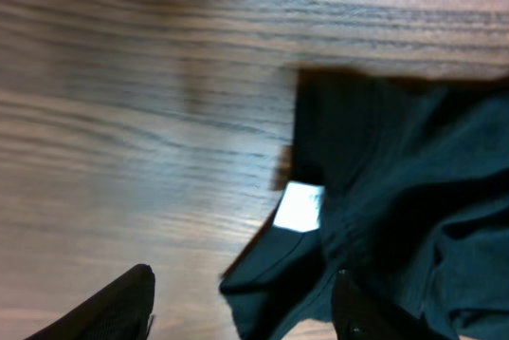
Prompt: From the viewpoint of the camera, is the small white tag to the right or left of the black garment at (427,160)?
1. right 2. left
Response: 2. left

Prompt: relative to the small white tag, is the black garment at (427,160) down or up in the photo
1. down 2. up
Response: 2. up

